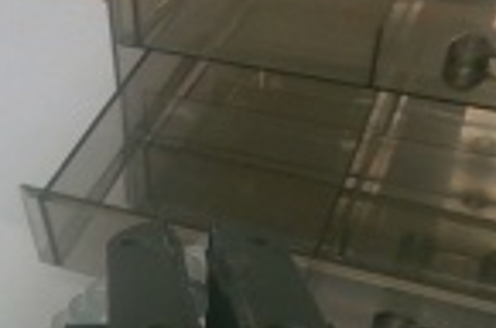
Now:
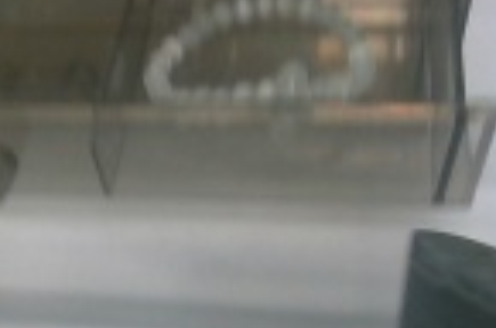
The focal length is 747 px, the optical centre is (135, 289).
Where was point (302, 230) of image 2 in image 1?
out of view
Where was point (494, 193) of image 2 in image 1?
out of view
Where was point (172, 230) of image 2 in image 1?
out of view
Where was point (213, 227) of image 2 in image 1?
out of view
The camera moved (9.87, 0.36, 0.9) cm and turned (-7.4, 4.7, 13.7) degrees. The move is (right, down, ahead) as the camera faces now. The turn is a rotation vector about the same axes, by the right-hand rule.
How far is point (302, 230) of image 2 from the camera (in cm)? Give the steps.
In image 1: out of view, so can't triangulate
Depth ≈ 20.3 cm
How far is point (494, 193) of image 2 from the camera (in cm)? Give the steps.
In image 1: out of view, so can't triangulate
Depth ≈ 20.0 cm
